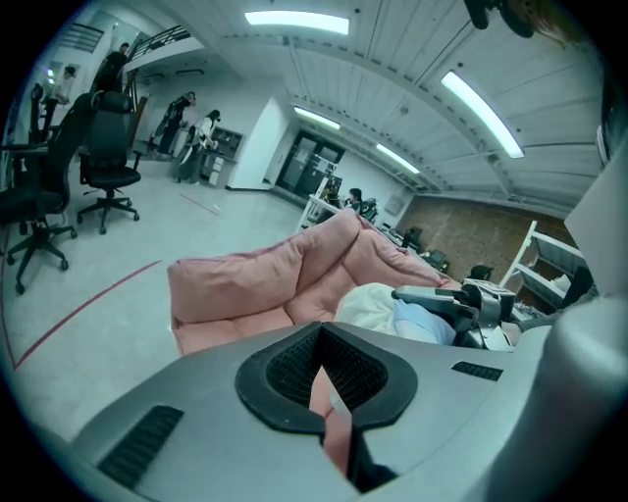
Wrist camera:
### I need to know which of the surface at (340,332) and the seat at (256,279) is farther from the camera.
seat at (256,279)

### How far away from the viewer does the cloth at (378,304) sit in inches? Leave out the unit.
7

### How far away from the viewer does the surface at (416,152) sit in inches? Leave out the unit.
113

